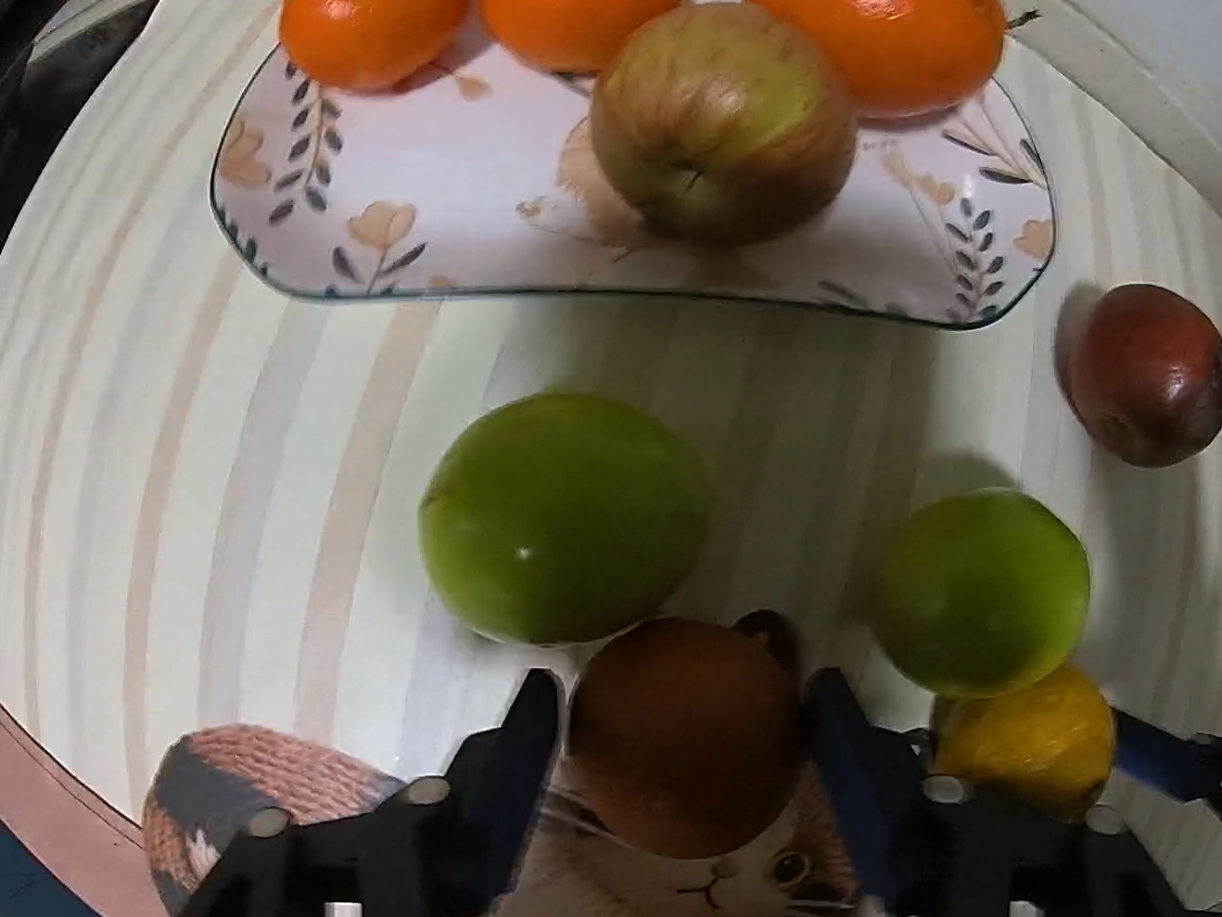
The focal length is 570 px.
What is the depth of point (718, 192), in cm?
11.1
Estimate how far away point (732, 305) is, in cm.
15.5
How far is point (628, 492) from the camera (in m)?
0.105
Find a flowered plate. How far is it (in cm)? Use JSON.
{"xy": [457, 183], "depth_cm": 13.4}
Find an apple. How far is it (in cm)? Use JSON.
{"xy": [566, 509], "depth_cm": 10.1}
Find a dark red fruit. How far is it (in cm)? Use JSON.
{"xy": [1148, 375], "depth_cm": 12.9}
